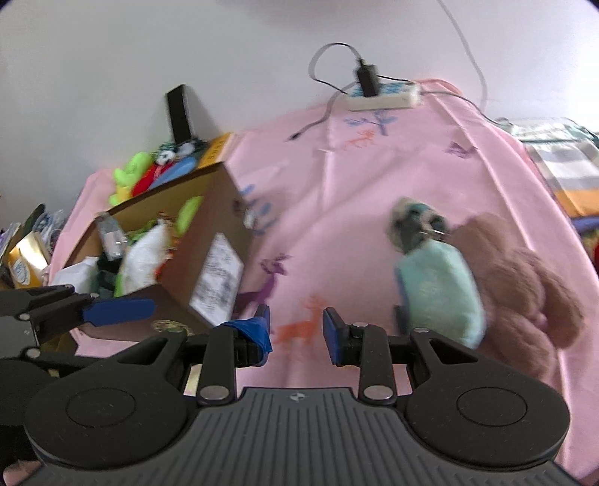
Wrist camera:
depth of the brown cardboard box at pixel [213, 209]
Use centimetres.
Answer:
Approximately 31.0 cm
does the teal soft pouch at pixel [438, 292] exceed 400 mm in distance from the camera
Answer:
No
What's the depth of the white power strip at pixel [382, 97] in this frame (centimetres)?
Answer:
Approximately 51.8 cm
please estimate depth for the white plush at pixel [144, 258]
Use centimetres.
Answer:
Approximately 29.9 cm
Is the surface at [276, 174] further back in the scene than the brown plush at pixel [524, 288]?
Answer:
Yes
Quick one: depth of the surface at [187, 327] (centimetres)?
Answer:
Approximately 26.3 cm
